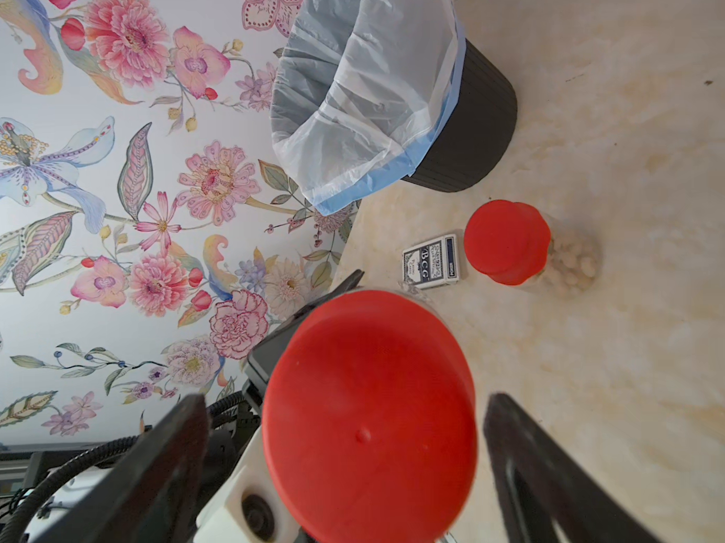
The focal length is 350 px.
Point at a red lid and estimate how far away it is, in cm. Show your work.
Location: (368, 408)
Edges: (263, 418), (473, 418)
Apparent size = 473 - 263 = 210 px
Physical size ≈ 6.0 cm
Distance = focal length × physical size / apparent size = 350 × 6.0 / 210 = 10.0 cm
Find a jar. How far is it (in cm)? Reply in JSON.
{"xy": [532, 253], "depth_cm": 29.2}
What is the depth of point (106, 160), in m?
0.60
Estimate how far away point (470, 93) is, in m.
0.41
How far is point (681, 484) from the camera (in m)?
0.27
